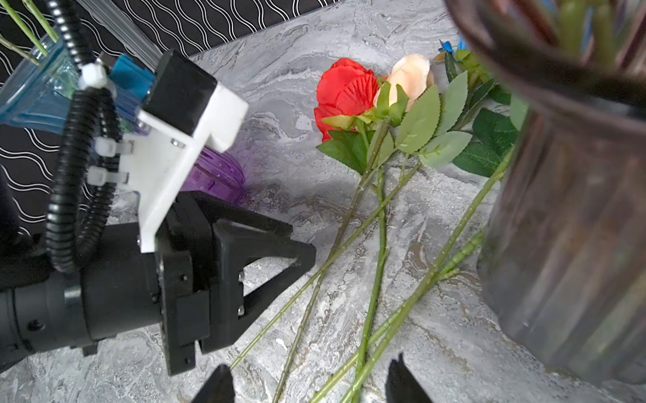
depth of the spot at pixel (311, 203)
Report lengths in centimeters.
33.2

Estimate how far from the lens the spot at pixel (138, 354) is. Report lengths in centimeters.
34.8

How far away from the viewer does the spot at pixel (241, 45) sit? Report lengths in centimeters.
57.5

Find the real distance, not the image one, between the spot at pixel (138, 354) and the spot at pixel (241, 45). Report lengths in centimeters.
50.3

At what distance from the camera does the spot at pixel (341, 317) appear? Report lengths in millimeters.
263

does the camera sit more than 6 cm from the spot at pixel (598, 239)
yep

